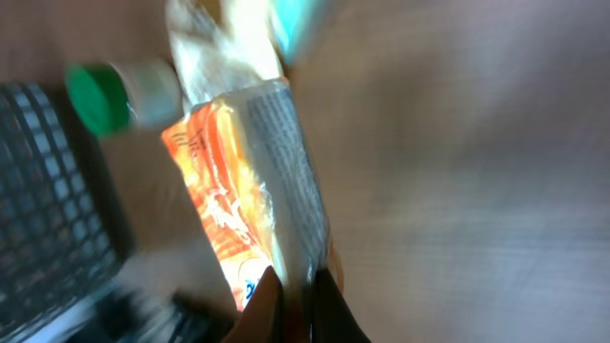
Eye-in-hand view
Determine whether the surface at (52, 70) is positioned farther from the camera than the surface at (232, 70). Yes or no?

yes

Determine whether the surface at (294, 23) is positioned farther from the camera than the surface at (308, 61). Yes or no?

no

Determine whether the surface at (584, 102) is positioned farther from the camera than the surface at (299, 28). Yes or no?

no

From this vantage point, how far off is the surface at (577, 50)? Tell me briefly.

Depth: 14.5 centimetres.

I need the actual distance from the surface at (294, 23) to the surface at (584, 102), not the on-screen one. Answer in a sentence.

That's roughly 16.2 centimetres.

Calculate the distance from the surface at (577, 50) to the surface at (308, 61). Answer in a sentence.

They're about 15.4 centimetres apart.

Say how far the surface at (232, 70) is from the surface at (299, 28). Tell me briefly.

approx 6.4 centimetres

